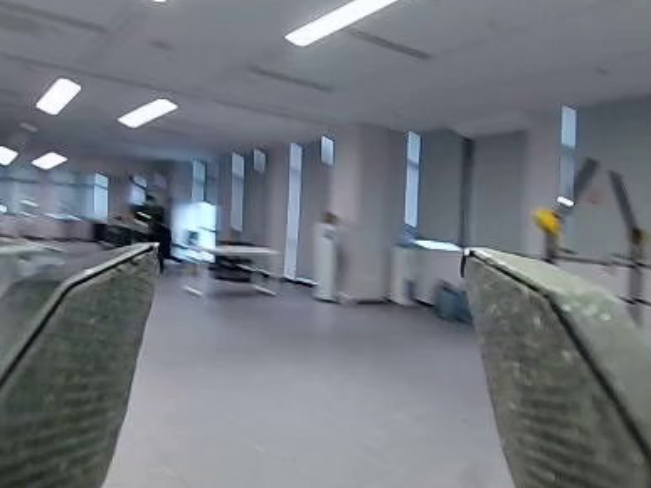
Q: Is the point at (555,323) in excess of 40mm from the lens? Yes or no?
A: Yes
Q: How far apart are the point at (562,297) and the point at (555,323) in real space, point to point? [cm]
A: Somewhere around 0.4cm.
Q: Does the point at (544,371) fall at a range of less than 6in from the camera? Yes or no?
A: Yes
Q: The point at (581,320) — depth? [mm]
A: Estimated at 64mm.
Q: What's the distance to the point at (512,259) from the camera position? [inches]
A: Somewhere near 3.2in.
